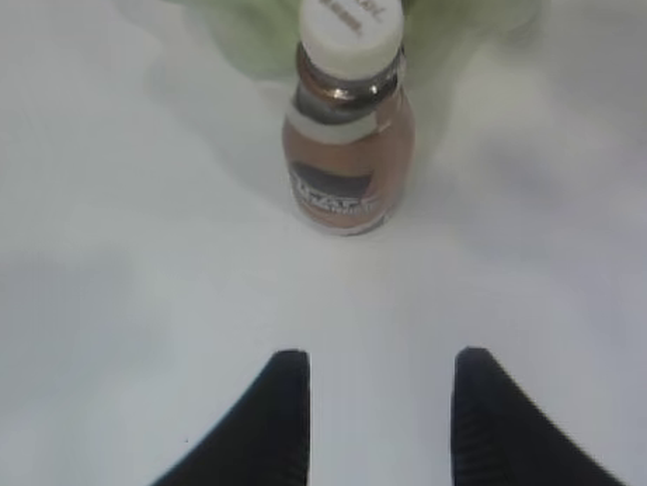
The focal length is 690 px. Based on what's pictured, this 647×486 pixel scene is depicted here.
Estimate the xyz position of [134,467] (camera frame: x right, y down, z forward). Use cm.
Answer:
(-8.8, 10.5, 33.8)

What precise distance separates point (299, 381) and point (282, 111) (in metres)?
0.293

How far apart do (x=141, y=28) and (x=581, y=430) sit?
0.320 m

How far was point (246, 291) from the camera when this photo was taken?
357mm

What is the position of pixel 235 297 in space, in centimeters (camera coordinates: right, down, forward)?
(-4.5, 2.7, 35.7)

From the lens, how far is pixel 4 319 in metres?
0.358

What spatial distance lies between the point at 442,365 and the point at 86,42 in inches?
10.45

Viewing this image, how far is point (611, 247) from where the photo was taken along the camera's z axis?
356 mm

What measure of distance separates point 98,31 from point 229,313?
0.593 feet

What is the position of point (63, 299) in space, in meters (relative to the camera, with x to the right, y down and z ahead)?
(-0.130, 0.028, 0.360)

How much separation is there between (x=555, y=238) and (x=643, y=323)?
61mm

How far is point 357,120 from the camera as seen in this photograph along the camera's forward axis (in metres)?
0.248

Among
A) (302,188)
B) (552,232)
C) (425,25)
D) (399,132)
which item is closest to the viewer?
(399,132)

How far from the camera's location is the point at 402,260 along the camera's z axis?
1.177 ft

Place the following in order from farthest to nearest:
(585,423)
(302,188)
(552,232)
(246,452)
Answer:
1. (552,232)
2. (585,423)
3. (302,188)
4. (246,452)

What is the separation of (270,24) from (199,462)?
34.6 cm

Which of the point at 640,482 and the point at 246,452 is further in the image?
the point at 640,482

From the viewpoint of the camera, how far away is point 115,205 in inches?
14.64

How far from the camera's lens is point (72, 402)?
346 mm

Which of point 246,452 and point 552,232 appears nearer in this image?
point 246,452

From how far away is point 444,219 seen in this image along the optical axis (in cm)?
36.4

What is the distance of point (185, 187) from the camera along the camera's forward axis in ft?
1.224
